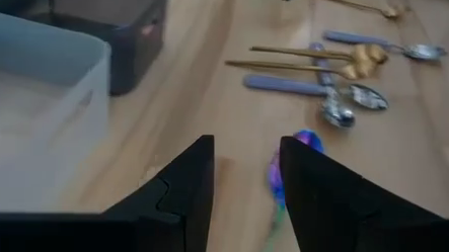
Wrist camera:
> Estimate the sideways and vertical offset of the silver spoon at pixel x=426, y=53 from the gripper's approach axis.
0.27 m to the right, 0.04 m down
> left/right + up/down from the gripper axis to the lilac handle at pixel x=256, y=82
0.03 m to the right, 0.05 m down
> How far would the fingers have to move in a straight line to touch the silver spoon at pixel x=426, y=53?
approximately 0.44 m
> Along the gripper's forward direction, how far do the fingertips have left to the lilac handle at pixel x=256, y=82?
approximately 0.26 m
